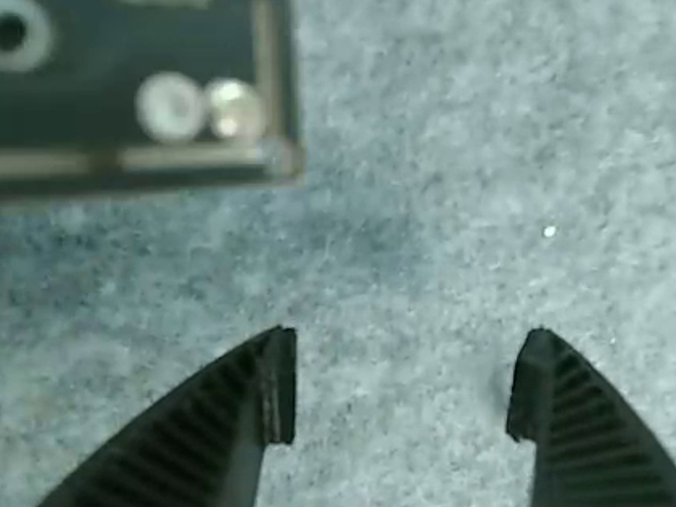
ok so point <475, 174> and point <192, 432>, which one is further away from the camera in this shot
Reply in plain English.
Answer: Depth comparison of point <475, 174> and point <192, 432>: the farther is point <475, 174>.
Distance between point <89, 425> and point <581, 73> please
No need to be exact. Reply in plain English.
Answer: The segment joining point <89, 425> and point <581, 73> has a length of 12 centimeters.
Determine whether point <478, 44> is located at a distance greater than 21 centimeters from the camera.
Answer: No
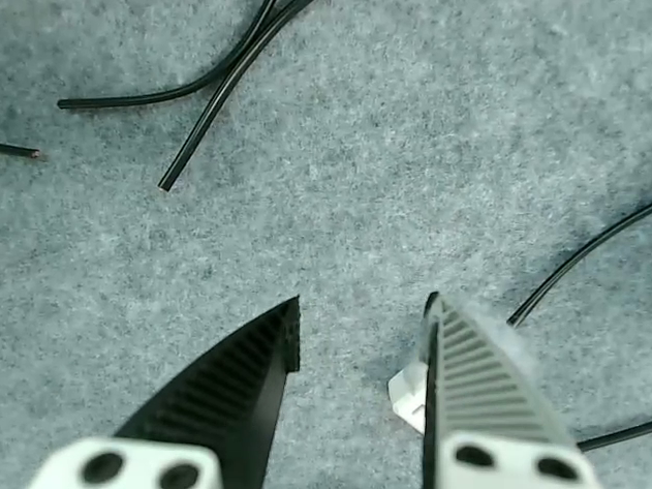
Distance between point <490, 158> and point <259, 149> please
No need to be exact. Reply in plain English.
Answer: The segment joining point <490, 158> and point <259, 149> has a length of 9 centimeters.
Determine whether point <142, 302> is located at a distance greater than 30 centimeters from the camera.
Answer: No
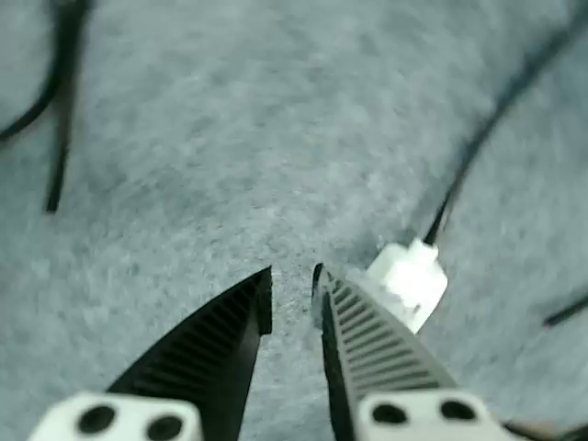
Distance between point <272, 223> and point <574, 178> please
No need to be exact. Reply in plain English.
Answer: The segment joining point <272, 223> and point <574, 178> has a length of 13 centimeters.
Determine whether point <492, 57> is located at a distance greater than 10 centimeters from the camera.
Answer: Yes
